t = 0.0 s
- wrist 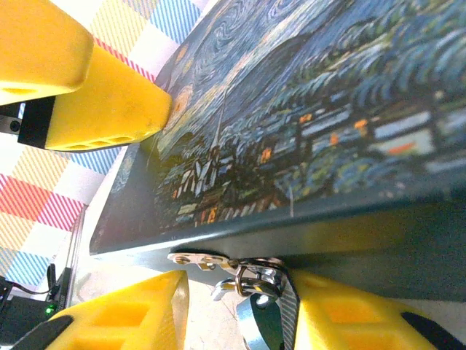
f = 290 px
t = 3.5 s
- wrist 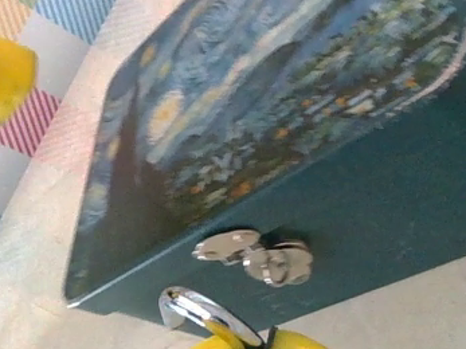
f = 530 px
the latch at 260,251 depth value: 15.9 cm
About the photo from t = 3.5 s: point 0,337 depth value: 47.3 cm
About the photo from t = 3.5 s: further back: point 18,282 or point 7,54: Point 18,282
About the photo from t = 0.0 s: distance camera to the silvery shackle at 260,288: 8.5 cm
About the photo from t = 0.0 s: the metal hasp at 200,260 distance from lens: 7.9 cm
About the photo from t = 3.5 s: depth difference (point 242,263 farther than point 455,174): 4.0 cm
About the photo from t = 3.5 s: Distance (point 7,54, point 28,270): 33.9 cm
